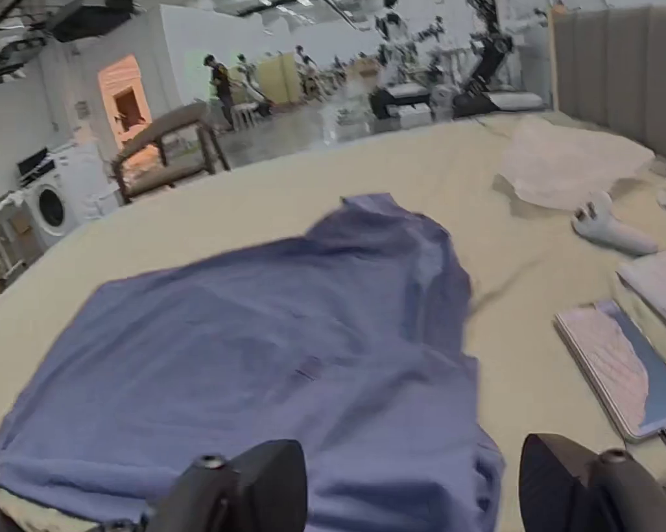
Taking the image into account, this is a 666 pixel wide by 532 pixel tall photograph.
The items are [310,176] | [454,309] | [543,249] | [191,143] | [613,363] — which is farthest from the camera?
[191,143]

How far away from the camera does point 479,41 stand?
231.8 centimetres

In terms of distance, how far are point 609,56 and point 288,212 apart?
2.823 ft

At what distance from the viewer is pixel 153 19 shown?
5.958 meters

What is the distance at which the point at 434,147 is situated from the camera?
2.890ft

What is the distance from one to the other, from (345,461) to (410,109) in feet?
12.236

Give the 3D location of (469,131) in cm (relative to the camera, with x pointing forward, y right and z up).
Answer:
(96.9, 38.0, 39.6)

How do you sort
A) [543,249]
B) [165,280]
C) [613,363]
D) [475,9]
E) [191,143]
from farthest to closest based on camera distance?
[191,143] > [475,9] > [165,280] > [543,249] > [613,363]

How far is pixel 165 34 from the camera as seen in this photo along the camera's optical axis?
6.084 metres

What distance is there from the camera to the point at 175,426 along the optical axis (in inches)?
12.54

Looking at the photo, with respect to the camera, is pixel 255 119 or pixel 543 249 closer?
pixel 543 249

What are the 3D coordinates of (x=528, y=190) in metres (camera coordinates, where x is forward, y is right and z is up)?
(0.491, 0.289, 0.118)

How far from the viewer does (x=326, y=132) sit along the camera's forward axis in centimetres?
428.3

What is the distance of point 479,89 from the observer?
8.096 feet

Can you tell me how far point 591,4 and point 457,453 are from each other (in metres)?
3.131

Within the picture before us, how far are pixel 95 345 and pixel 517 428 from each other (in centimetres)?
57.8

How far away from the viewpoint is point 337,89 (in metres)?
7.199

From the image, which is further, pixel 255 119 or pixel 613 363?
pixel 255 119

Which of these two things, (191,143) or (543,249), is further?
(191,143)

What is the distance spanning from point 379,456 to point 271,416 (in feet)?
0.377

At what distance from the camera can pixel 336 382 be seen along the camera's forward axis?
318mm

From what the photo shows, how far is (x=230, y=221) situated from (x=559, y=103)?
3.488 feet

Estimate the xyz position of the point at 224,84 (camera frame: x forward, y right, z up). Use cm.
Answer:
(688.1, -235.3, 364.0)
